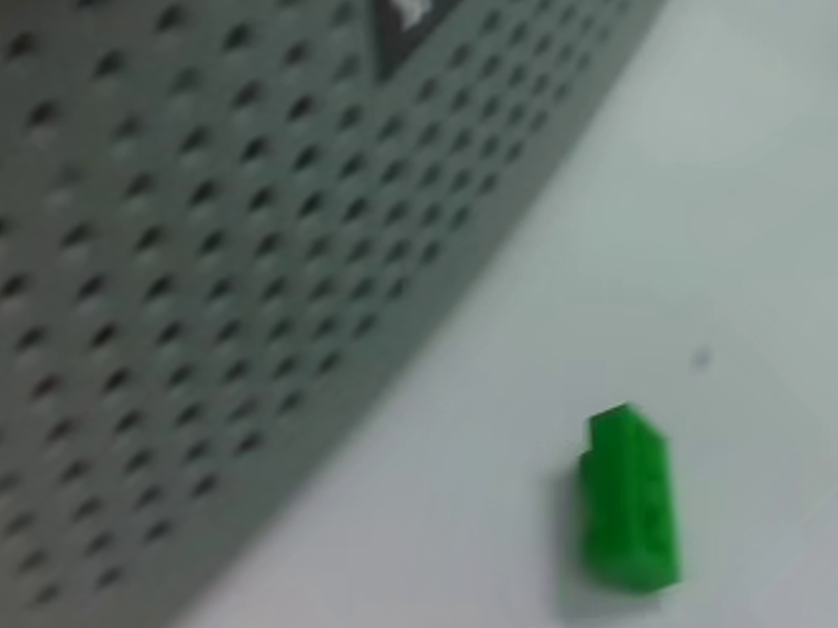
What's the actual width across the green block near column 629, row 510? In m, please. 0.017 metres
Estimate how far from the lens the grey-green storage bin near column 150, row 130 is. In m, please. 0.188 metres
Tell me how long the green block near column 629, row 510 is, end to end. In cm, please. 3.4 centimetres
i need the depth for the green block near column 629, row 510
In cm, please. 28.0 centimetres
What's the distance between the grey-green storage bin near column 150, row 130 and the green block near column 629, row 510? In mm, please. 127 millimetres
